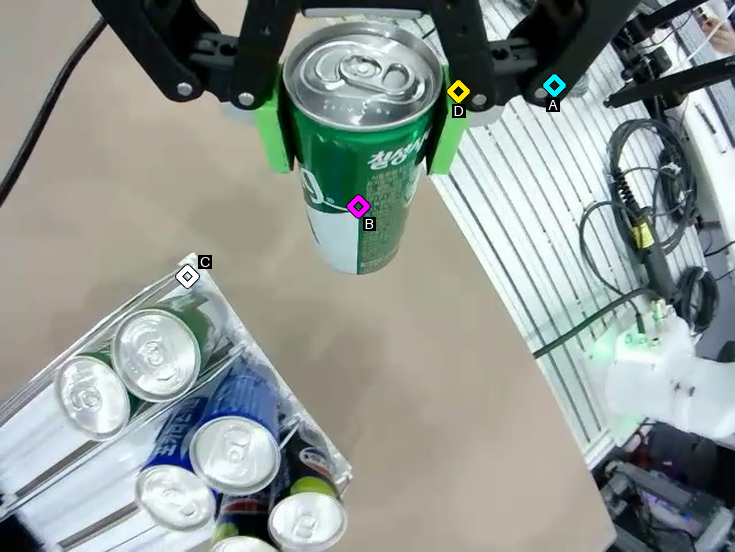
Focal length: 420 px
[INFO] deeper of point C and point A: point C
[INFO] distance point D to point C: 11 inches
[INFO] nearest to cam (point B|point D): point D
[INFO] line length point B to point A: 3 inches
